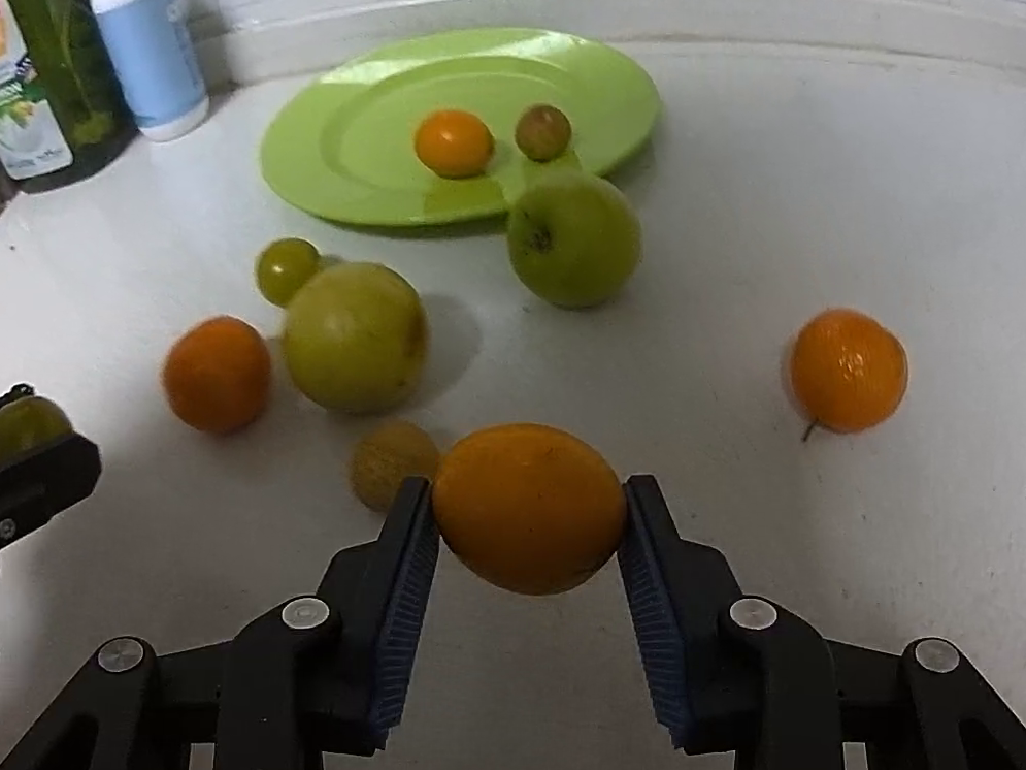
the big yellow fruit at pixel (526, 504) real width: 3.4 cm
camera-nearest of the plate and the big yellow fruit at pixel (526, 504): the big yellow fruit
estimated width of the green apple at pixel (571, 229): 4.8 cm
